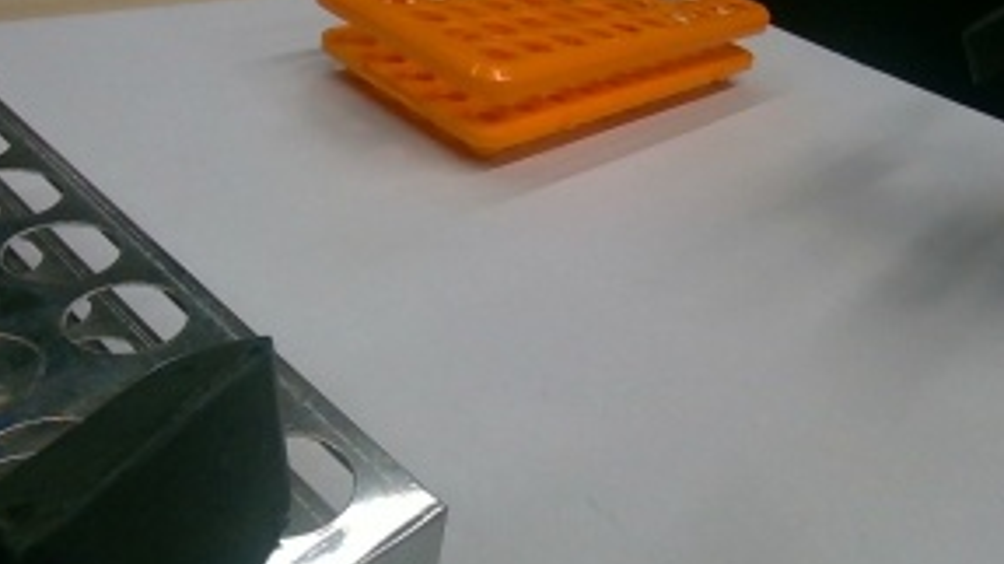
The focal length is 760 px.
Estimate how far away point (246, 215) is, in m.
0.277
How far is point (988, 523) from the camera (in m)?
0.232
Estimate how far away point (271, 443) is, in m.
0.079
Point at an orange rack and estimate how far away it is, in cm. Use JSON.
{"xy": [519, 50], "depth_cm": 32.8}
